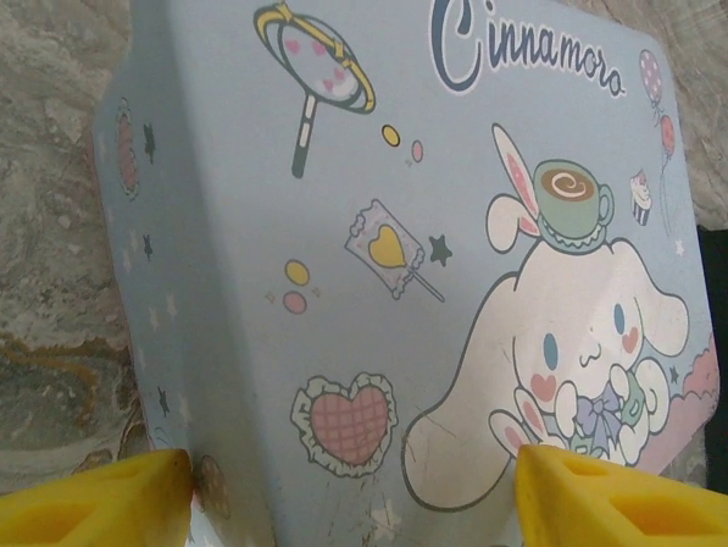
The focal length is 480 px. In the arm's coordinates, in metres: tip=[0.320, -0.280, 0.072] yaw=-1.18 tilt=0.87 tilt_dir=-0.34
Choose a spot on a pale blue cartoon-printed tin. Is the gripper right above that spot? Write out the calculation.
Pale blue cartoon-printed tin: pixel (401, 228)
Spot straight below the gripper: (350, 474)
Offset right in the image ≈ -0.003 m
Offset up in the image ≈ 0.045 m
Image right, in the arm's axes = (cos(yaw), sin(yaw)) = (cos(-1.18), sin(-1.18)) = (0.381, -0.925)
Image up, in the arm's axes = (-sin(yaw), cos(yaw)) = (0.925, 0.381)
Move = offset right · image right + offset up · image up = -0.003 · (0.381, -0.925) + 0.045 · (0.925, 0.381) = (0.040, 0.020) m
Target = tip + move = (0.320, -0.280) + (0.040, 0.020) = (0.360, -0.260) m
Distance to move = √(0.040² + 0.020²) = 0.045 m
Lined up (within 0.02 m)? 0.045 ≥ 0.02, so no
